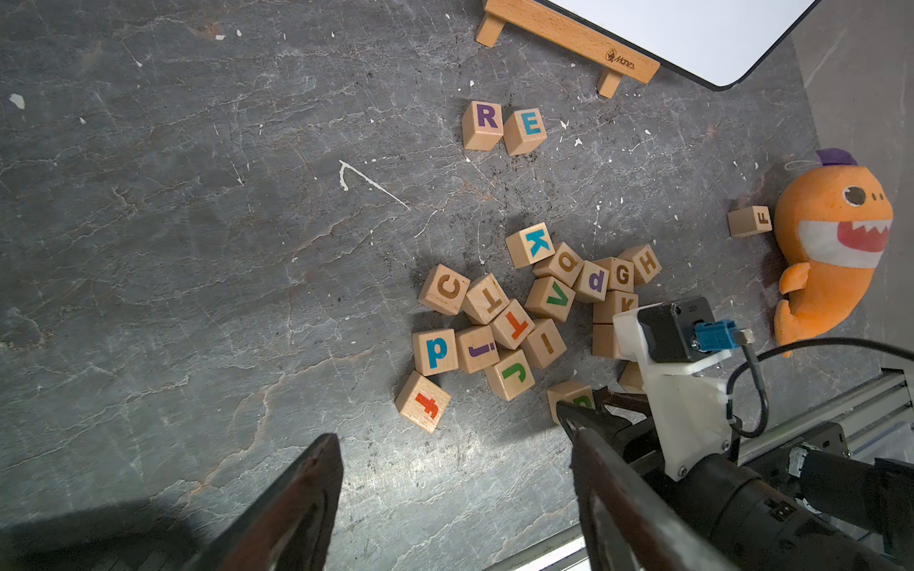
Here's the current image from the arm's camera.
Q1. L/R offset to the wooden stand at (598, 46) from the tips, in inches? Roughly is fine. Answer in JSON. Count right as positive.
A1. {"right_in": 5}

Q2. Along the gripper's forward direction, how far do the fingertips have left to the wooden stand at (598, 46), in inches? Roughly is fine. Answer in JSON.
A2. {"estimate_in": 12}

